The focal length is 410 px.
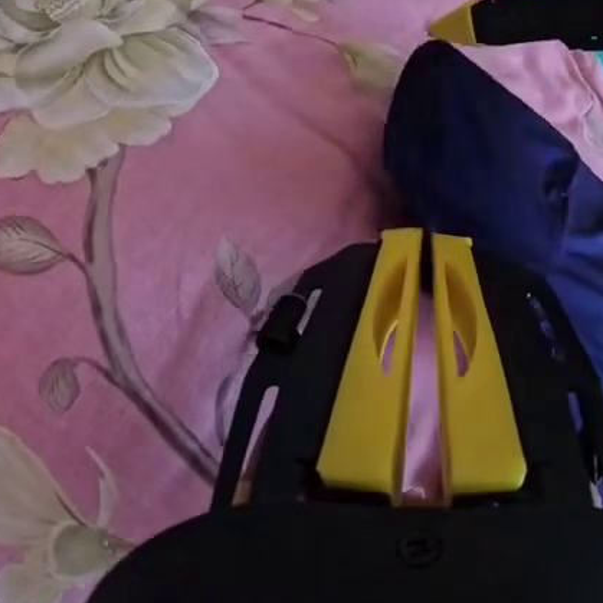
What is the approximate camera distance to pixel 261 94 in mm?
215

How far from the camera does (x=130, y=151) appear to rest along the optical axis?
179 millimetres

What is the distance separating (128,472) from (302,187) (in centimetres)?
15.3

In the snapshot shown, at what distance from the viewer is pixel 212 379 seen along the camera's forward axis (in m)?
0.167

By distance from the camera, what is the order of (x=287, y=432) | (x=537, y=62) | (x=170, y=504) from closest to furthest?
(x=287, y=432), (x=170, y=504), (x=537, y=62)

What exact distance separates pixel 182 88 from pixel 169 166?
0.049 metres

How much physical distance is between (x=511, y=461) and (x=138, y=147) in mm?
191

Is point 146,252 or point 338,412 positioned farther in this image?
point 146,252

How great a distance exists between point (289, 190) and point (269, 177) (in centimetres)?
1.2

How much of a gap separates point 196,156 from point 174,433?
0.124 metres

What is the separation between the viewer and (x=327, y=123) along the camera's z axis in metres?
0.225

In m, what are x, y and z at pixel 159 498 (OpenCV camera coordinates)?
(-0.058, 0.074, 0.147)

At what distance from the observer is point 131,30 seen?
196 mm

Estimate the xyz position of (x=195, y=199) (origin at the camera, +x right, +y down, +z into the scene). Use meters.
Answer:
(-0.051, -0.045, 0.186)

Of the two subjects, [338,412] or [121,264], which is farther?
[121,264]

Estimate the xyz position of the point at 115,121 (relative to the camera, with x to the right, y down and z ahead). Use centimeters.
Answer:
(-9.4, -7.9, 17.9)

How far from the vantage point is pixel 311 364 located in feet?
0.279

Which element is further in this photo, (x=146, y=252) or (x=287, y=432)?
(x=146, y=252)

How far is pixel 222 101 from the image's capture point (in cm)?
20.5

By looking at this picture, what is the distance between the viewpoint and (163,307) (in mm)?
168

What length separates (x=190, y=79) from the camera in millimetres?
201

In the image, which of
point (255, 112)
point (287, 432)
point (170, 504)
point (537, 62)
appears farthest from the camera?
point (537, 62)

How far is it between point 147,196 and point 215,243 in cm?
3.7
